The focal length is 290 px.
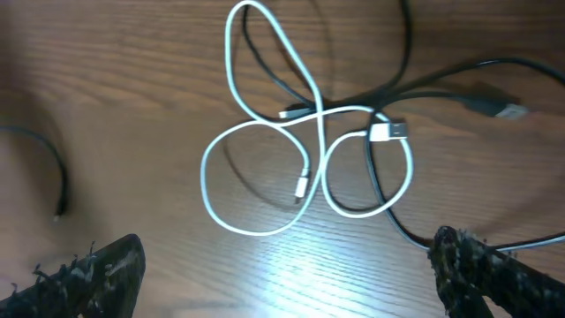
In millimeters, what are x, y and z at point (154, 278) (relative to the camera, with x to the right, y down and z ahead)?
(-137, 132, 311)

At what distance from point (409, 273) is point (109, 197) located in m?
0.321

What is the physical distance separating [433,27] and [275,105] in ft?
0.459

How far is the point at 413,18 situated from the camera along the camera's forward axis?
0.733ft

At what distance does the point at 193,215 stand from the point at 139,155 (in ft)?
0.303

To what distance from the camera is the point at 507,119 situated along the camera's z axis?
0.205 meters

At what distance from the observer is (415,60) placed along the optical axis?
8.80 inches

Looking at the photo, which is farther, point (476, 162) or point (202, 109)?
point (202, 109)

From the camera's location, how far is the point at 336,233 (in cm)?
24.7

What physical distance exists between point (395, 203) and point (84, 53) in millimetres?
379

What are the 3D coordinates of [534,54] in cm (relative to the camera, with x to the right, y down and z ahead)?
(17.9, -7.3, 19.9)

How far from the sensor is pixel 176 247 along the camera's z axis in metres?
0.301

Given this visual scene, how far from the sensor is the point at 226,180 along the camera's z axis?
0.918 feet

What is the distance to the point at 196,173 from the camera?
29.1cm

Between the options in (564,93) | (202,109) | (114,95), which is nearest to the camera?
(564,93)

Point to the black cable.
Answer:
(480, 102)

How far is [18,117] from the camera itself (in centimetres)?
37.7

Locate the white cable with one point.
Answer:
(264, 151)

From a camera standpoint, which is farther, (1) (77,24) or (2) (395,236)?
(1) (77,24)
